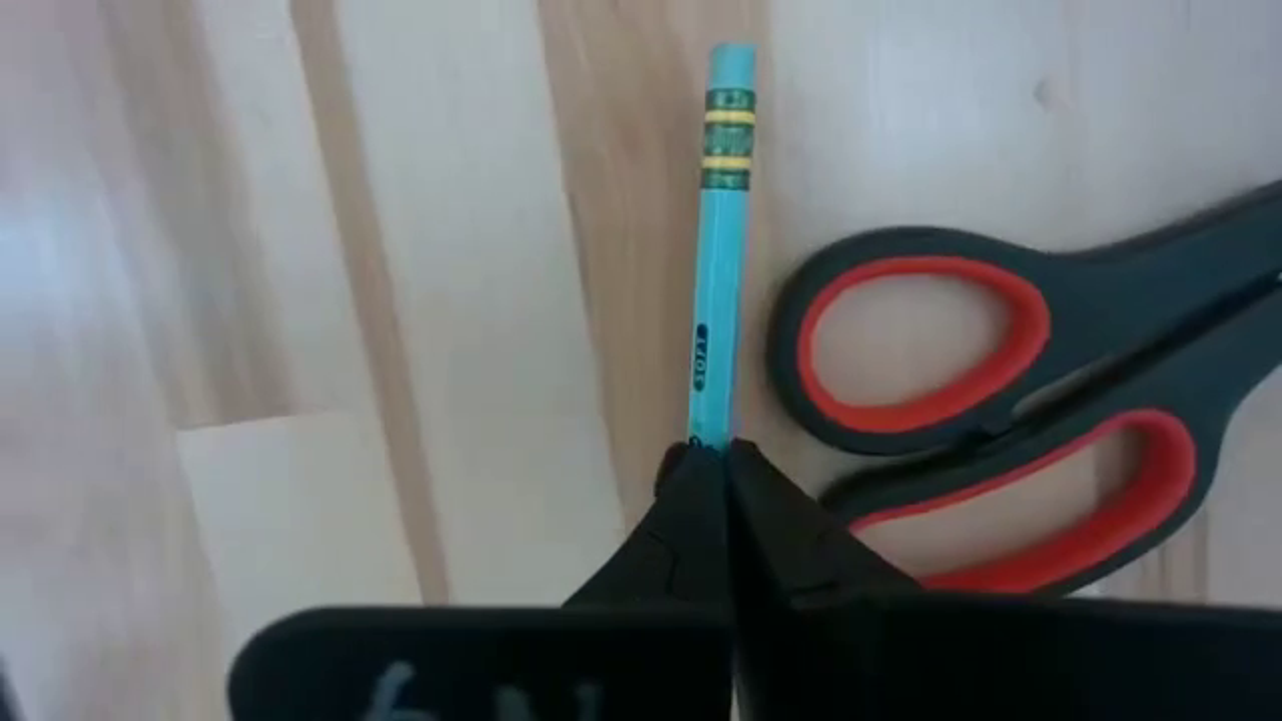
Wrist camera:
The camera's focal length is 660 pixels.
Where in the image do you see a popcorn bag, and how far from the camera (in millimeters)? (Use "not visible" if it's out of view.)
not visible
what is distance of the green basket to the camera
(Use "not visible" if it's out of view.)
not visible
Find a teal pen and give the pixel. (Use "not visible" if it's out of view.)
714,239
